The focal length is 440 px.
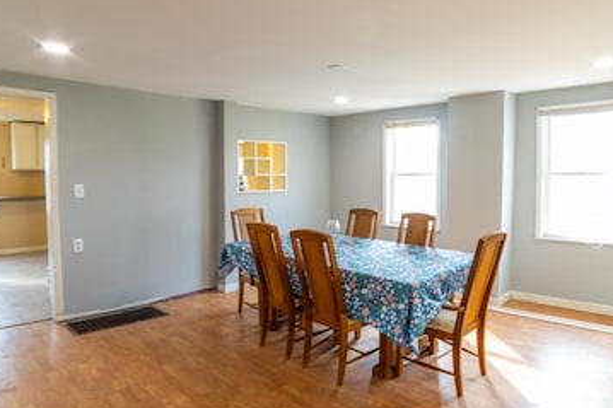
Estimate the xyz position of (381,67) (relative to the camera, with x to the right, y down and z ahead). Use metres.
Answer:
(0.63, -1.11, 3.47)

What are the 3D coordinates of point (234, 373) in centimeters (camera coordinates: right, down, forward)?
(-48, 119, 321)

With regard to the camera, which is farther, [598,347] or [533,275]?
[533,275]

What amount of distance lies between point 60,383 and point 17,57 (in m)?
2.38

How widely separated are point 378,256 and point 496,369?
1.17m

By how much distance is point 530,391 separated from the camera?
2720 mm

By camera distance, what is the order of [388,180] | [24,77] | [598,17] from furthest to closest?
[388,180] → [24,77] → [598,17]

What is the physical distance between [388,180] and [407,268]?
310 centimetres

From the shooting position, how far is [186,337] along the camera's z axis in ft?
12.9

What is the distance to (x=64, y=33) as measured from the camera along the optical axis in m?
2.87

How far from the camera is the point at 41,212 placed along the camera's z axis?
27.3 feet

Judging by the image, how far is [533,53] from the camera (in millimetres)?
2937

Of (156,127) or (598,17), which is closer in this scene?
(598,17)

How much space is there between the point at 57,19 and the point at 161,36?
0.54 meters

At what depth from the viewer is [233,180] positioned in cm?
546

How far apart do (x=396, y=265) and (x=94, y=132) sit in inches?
130

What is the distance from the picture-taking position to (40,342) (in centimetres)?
393

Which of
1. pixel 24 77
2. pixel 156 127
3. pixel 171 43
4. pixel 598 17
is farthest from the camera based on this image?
pixel 156 127

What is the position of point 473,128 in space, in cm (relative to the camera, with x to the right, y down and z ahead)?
(182, -81, 450)

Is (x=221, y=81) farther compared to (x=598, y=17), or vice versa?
(x=221, y=81)

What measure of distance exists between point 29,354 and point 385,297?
284cm

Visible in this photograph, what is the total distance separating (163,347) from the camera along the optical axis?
12.3 feet

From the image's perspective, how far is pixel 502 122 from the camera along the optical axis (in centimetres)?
428
